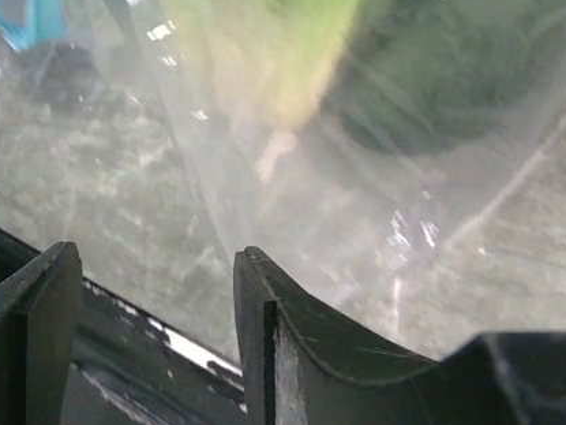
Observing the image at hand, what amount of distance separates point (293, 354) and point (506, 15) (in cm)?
22.7

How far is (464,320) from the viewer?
0.932ft

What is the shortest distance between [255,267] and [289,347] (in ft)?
0.135

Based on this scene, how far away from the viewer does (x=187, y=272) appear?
353 mm

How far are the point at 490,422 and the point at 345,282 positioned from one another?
27.0cm

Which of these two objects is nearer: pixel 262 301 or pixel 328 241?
pixel 262 301

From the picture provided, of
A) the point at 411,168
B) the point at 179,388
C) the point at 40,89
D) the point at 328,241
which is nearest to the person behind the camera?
the point at 411,168

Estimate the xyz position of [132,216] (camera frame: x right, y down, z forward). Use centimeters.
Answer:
(-9.6, 0.3, 36.9)

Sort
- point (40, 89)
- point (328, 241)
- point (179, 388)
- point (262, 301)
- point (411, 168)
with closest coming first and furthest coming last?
point (262, 301) → point (411, 168) → point (328, 241) → point (179, 388) → point (40, 89)

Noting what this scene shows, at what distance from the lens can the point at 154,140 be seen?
35.5 centimetres

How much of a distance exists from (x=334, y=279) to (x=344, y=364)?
0.235 m

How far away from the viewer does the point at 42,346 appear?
0.109 m

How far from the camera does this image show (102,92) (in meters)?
0.370

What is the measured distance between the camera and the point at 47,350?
0.369 feet

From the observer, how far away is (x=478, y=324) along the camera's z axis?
28.1 cm

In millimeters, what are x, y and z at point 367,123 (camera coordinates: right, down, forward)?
(39, -43, 294)

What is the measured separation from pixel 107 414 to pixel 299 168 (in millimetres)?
216

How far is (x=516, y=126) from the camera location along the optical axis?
266 millimetres

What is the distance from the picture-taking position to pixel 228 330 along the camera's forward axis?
34.4 cm

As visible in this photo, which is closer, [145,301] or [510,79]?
[510,79]

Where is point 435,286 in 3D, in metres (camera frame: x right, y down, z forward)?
(0.068, 0.033, 0.288)

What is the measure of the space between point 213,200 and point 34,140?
6.33 inches

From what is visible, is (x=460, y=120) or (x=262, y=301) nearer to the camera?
(x=262, y=301)
